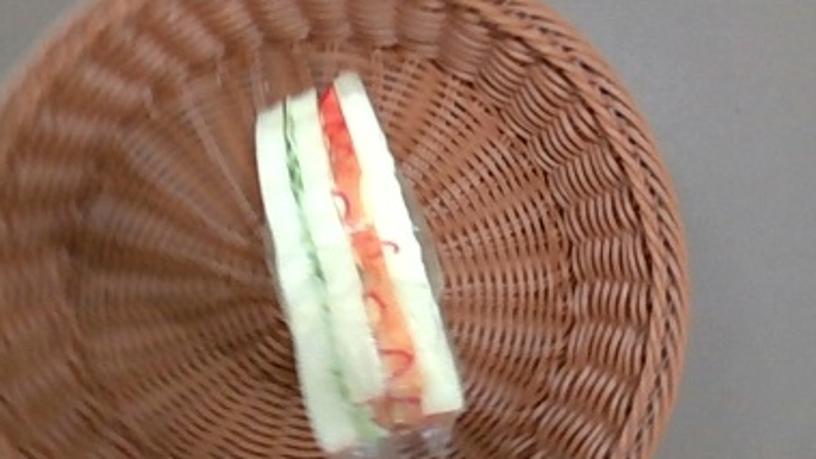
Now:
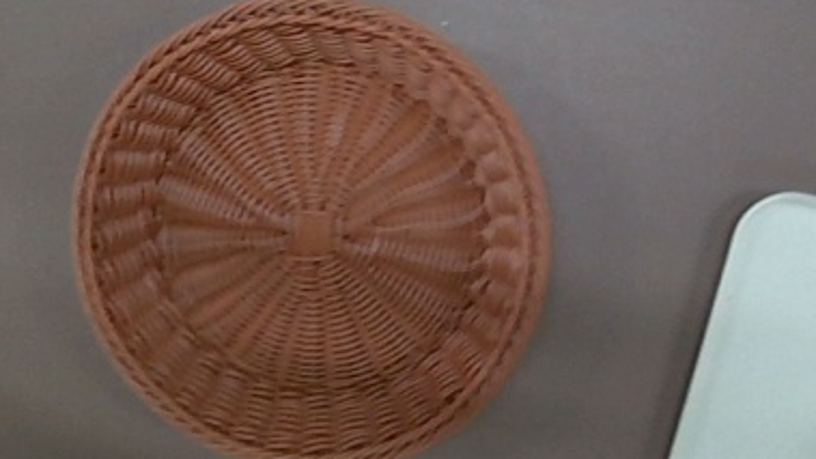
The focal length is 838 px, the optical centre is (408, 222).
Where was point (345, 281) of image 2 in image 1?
hidden
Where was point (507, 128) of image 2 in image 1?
[671, 263]
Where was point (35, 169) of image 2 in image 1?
out of view
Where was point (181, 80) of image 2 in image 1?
[234, 6]
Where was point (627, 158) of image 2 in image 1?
[757, 348]
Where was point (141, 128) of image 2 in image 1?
[143, 46]
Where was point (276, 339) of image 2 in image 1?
[205, 417]
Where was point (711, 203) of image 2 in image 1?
out of view
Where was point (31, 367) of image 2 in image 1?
out of view
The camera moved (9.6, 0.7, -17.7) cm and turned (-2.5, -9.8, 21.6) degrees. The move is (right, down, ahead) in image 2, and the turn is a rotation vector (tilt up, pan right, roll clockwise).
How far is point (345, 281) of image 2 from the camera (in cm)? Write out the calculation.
Match in image 1: hidden, so can't triangulate
Depth by eye ≈ 55.2 cm
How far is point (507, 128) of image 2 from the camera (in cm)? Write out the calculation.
Match in image 1: (671, 263)
Lens distortion: small
Corrected for the turn = (671, 263) rotated by (2.5, 9.8, -21.6) degrees = (825, 94)
Shift in x = 825 - 507 = 318 px
Pixels from centre = 825 - 408 = 417 px
Depth = (focal length * move right - pixels from centre * move ahead) / shift = (838 * 9.6 - 417 * (-17.7)) / 318 = (8044.8 - (-7380.9)) / 318 = 15425.7 / 318 = 48.5 cm
